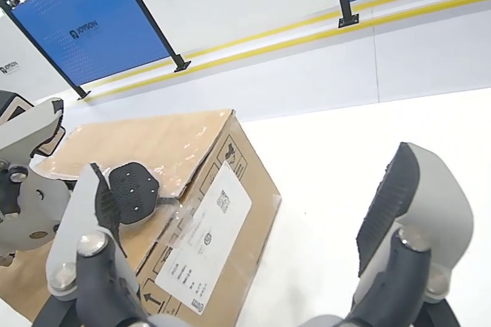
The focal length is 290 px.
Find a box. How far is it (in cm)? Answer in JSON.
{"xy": [185, 150], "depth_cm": 29.8}
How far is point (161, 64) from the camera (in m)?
2.731
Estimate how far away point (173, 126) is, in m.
0.340
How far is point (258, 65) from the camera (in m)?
2.067
